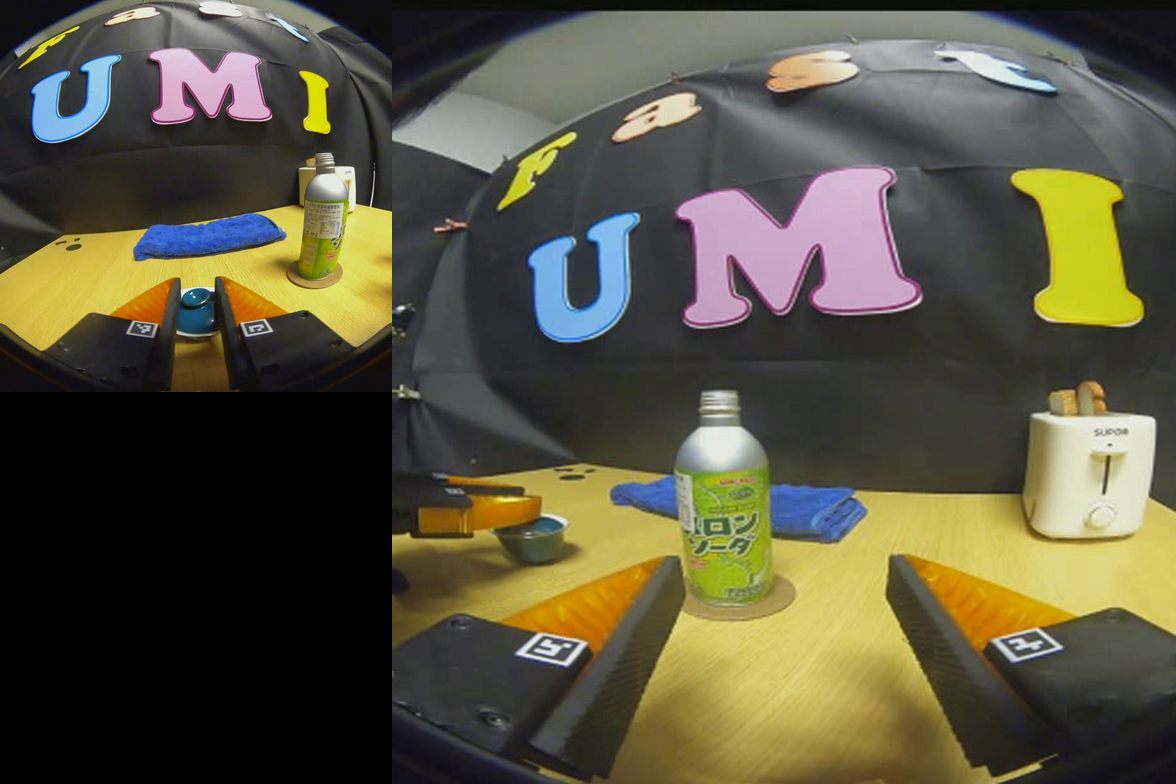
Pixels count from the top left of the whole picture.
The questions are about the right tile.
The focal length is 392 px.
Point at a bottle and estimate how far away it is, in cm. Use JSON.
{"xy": [723, 507], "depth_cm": 23.4}
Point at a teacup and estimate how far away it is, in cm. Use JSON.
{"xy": [532, 539], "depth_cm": 27.0}
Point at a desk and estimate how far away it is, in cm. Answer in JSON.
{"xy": [804, 701], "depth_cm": 14.5}
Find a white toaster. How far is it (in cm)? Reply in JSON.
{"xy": [1093, 473], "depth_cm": 26.9}
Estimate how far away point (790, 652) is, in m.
0.192
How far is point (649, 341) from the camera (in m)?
0.596
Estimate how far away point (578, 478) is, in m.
0.664
